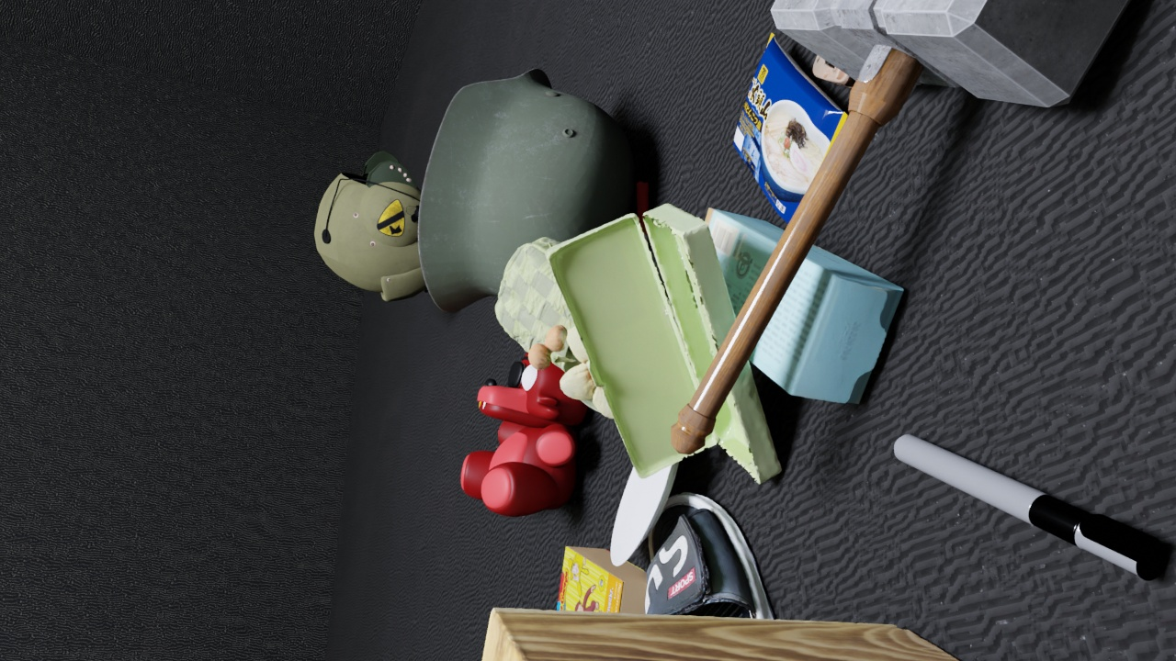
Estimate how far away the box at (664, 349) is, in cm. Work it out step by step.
Edge pixels: (661, 206), (759, 483)
Real size ≈ 19.0 cm
Apparent size = √((759 - 661)² + (483 - 206)²) = 294 px
Focal length ≈ 840 px
Distance = focal length × real size / apparent size = 840 × 19.0 / 294 = 54.3 cm
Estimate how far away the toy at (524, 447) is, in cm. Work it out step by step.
Edge pixels: (526, 359), (493, 512)
Real size ≈ 16.3 cm
Apparent size = √((526 - 493)² + (512 - 359)²) = 157 px
Distance = focal length × real size / apparent size = 840 × 16.3 / 157 = 87.2 cm
